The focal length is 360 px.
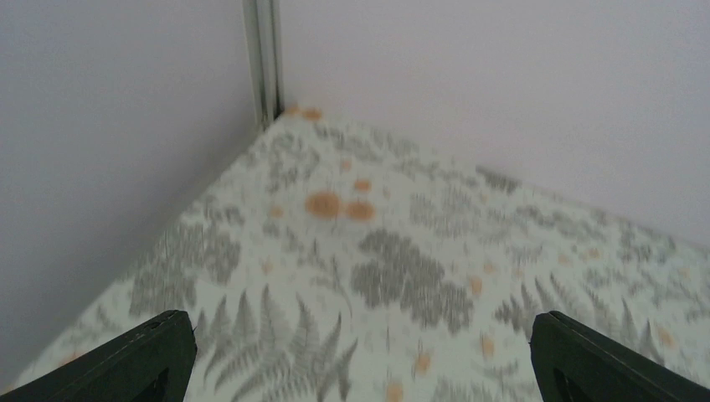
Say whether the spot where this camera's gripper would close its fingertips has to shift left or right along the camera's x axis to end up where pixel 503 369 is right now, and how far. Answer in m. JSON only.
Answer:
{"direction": "right", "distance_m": 0.123}

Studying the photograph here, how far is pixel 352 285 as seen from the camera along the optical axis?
1.124 ft

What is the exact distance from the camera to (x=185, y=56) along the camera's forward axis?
347 millimetres

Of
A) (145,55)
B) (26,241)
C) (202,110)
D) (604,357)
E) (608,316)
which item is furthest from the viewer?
(202,110)

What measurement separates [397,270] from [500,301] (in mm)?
103

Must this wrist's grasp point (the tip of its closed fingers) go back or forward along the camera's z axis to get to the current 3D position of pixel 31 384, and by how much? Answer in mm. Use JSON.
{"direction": "back", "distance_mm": 33}

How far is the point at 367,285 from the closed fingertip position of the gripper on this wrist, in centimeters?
25.3

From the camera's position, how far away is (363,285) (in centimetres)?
34.4

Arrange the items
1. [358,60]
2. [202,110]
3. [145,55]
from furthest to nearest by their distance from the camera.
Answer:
[358,60]
[202,110]
[145,55]

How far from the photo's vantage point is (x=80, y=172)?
0.288m

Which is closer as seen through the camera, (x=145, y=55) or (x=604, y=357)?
(x=604, y=357)

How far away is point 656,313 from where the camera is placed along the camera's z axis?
0.356m

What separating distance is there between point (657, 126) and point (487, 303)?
0.239m

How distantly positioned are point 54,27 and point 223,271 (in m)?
0.220

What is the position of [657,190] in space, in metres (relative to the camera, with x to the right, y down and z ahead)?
(0.330, -0.010, 0.393)

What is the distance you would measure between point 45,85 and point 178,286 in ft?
0.597

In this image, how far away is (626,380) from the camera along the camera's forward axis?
0.060m

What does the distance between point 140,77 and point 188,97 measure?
6.4 centimetres

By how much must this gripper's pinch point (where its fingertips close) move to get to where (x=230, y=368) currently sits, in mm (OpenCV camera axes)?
(-102, 99, 190)

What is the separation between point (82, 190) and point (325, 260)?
21.5 cm

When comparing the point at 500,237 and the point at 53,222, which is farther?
the point at 500,237

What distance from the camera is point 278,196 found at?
403 mm

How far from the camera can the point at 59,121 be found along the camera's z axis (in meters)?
0.259

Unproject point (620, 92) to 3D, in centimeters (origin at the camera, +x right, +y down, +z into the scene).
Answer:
(25.1, -10.2, 34.1)

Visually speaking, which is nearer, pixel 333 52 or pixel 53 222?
pixel 53 222

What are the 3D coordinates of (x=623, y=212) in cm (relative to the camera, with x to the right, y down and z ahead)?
(31.9, 1.5, 43.0)

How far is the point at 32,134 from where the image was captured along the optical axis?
24.6 centimetres
